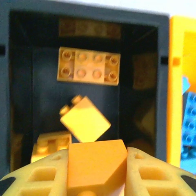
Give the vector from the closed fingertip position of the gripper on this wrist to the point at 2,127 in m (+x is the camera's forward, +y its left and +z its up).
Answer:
(0.003, 0.057, 0.017)

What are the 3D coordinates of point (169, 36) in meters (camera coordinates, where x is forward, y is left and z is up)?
(0.120, -0.053, 0.046)

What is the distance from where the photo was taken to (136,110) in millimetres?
151

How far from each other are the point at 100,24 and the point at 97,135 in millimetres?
97

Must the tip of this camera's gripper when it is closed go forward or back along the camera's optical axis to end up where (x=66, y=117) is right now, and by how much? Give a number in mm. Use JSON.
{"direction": "forward", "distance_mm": 55}

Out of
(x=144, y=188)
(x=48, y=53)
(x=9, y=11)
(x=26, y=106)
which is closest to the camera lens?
(x=144, y=188)

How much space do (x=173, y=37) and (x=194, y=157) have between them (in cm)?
14.1

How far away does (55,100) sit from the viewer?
0.580 ft

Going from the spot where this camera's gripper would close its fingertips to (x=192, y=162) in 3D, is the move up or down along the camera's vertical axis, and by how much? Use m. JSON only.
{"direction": "down", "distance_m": 0.038}

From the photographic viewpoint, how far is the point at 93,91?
0.185 metres

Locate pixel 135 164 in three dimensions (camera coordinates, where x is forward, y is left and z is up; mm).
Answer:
(71, -17, -30)

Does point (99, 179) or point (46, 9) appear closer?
point (99, 179)

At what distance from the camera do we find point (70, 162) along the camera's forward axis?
0.074 metres

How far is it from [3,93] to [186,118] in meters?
0.191

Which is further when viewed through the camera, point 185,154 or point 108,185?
point 185,154

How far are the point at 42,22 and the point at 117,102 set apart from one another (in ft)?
0.380

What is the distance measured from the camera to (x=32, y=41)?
152mm

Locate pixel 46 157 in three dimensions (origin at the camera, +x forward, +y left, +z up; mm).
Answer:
(78, 26, -29)

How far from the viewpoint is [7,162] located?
9.7 centimetres

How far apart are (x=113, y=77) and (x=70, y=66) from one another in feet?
0.148

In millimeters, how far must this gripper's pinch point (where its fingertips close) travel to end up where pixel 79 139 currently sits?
60

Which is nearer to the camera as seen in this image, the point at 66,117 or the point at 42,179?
the point at 42,179

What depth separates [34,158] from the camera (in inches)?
4.74

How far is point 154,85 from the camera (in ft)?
0.403

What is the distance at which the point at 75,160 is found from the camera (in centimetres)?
7.7

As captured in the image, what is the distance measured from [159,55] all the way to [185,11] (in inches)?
5.69

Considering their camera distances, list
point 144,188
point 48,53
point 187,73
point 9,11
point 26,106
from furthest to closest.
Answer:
1. point 187,73
2. point 48,53
3. point 26,106
4. point 9,11
5. point 144,188
